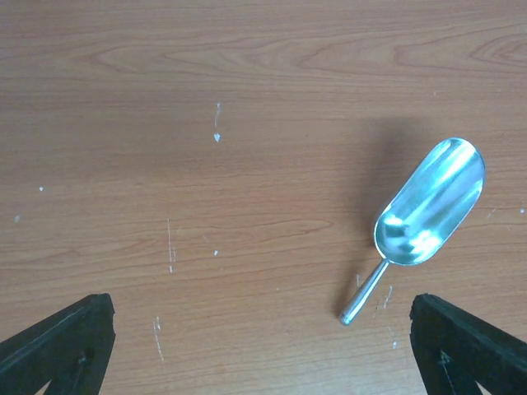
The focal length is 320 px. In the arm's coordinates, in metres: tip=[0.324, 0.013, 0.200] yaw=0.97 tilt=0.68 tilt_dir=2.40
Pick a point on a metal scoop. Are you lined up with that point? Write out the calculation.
Metal scoop: at (428, 206)
Spot straight below the gripper: (238, 290)
Offset right in the picture: about 0.161 m
Offset up in the picture: about 0.069 m
Picture right, in the arm's axes = (cos(yaw), sin(yaw)) = (cos(0.97), sin(0.97)) = (0.565, 0.825)
Picture up, in the arm's axes = (-sin(yaw), cos(yaw)) = (-0.825, 0.565)
Move = offset right * picture right + offset up * picture up = 0.161 * (0.565, 0.825) + 0.069 * (-0.825, 0.565) = (0.034, 0.172) m
Target = tip + move = (0.324, 0.013) + (0.034, 0.172) = (0.358, 0.185) m
Distance to move = sqrt(0.034^2 + 0.172^2) = 0.175 m
Lined up (within 0.02 m)? 0.175 >= 0.02, so no
